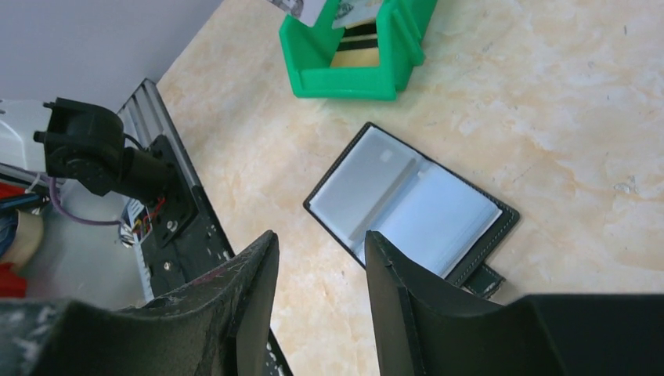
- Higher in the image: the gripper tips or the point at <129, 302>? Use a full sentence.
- The gripper tips are higher in the image.
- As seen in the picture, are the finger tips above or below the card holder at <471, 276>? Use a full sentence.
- The finger tips appear above the card holder at <471, 276> in the picture.
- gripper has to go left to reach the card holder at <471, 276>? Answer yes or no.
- No
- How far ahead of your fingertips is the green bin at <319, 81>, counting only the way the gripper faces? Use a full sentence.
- The along-axis distance from the fingertips to the green bin at <319, 81> works out to 21 cm.
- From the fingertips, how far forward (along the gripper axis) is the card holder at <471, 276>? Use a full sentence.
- The approach-axis offset between the TCP and the card holder at <471, 276> is 2 cm.
